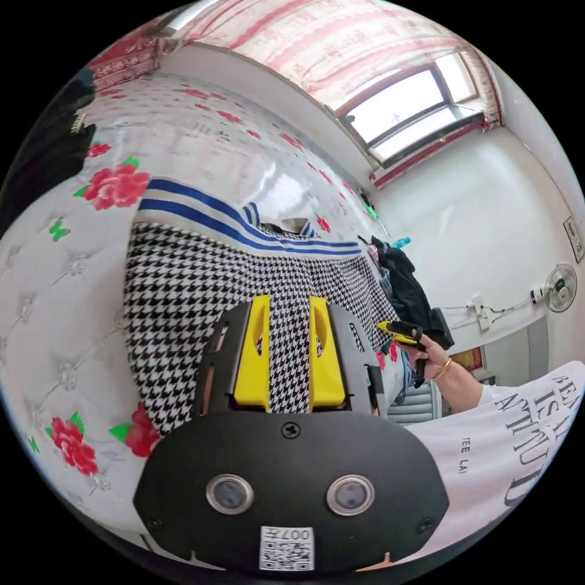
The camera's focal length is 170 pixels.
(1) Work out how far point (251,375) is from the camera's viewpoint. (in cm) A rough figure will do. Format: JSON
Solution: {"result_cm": 7}
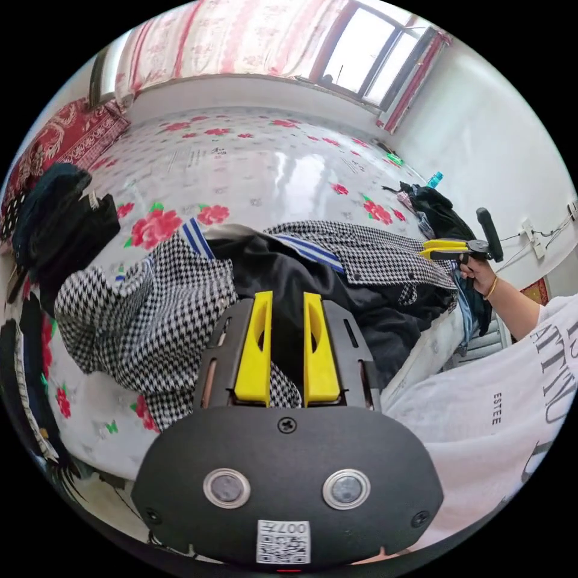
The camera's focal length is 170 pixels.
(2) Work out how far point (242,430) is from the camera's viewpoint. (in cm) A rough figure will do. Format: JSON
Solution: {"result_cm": 4}
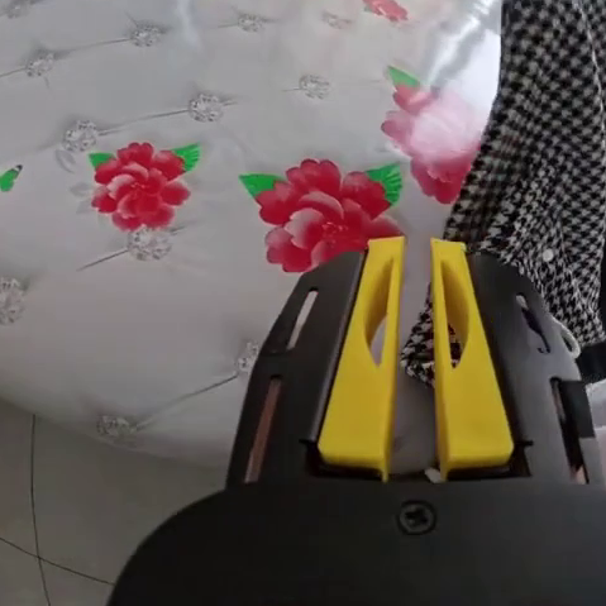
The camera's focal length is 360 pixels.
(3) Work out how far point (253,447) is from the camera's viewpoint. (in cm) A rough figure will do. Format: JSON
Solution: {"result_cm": 7}
